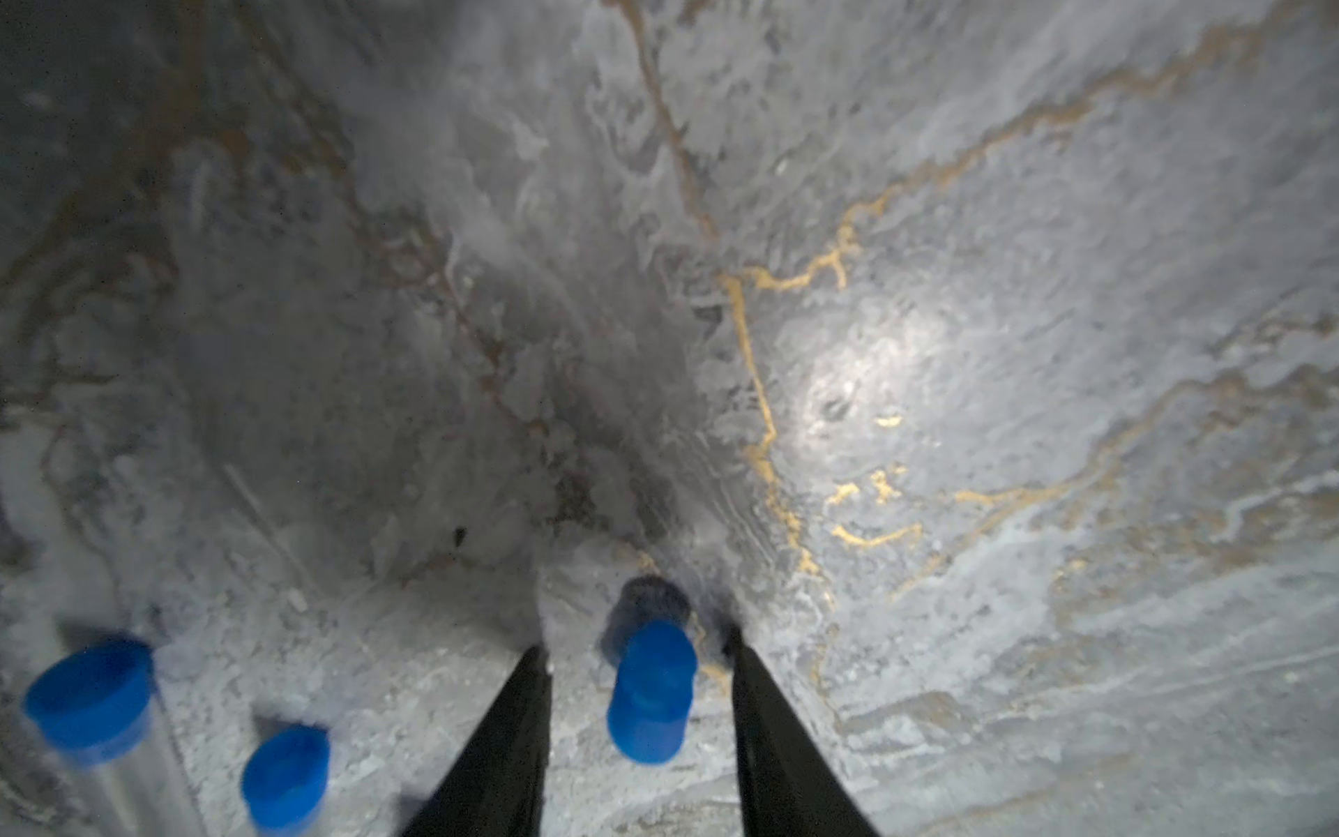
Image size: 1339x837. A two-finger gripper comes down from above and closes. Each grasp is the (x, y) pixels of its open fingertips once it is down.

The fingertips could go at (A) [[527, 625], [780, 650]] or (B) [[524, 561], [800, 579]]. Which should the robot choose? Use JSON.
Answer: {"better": "A", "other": "misses"}

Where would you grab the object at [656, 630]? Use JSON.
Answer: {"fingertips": [[560, 649], [741, 672]]}

